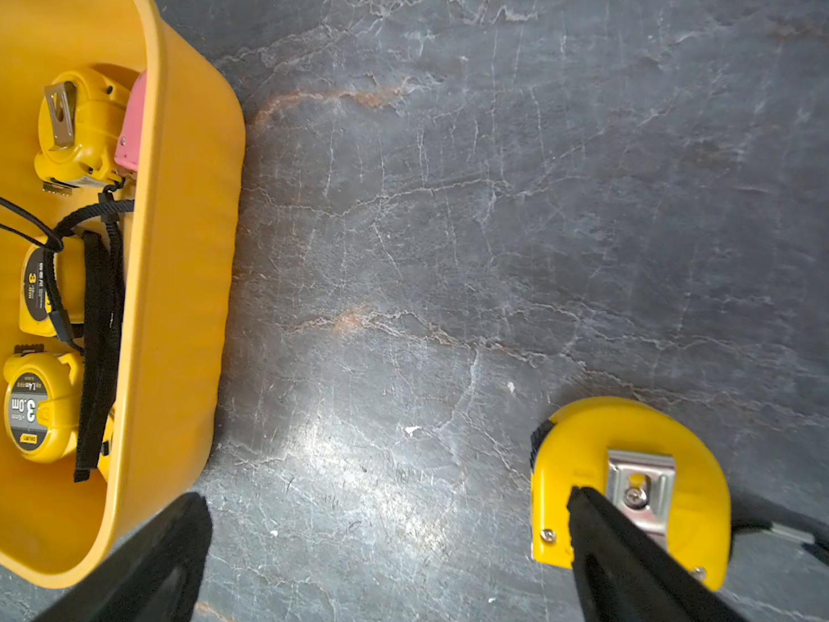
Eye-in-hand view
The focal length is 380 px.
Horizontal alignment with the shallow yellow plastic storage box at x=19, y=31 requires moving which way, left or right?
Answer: Left
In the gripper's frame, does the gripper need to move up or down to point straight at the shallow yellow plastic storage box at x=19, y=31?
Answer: Up
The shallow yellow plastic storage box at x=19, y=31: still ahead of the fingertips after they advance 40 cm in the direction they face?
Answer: No
